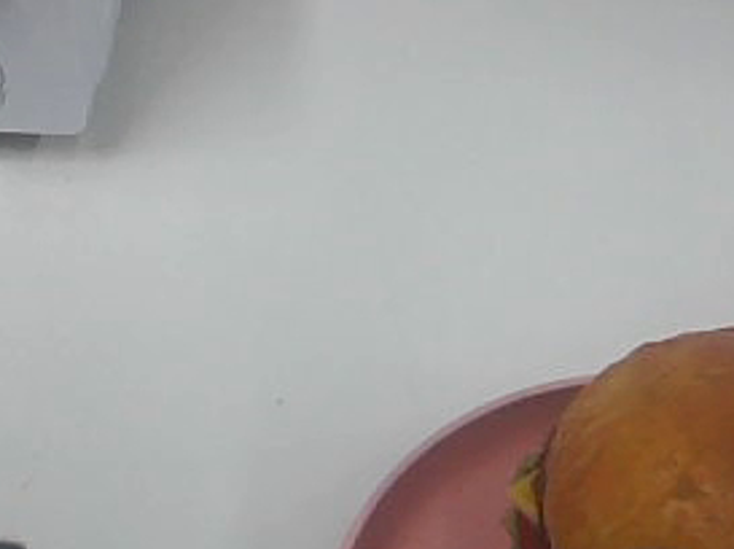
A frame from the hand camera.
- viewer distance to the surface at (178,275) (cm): 47.3
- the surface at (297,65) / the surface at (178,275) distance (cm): 12.7
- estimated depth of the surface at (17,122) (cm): 50.3
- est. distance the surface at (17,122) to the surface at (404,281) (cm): 15.9
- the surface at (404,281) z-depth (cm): 47.2
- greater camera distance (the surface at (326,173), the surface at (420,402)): surface at (326,173)
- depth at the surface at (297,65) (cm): 55.8
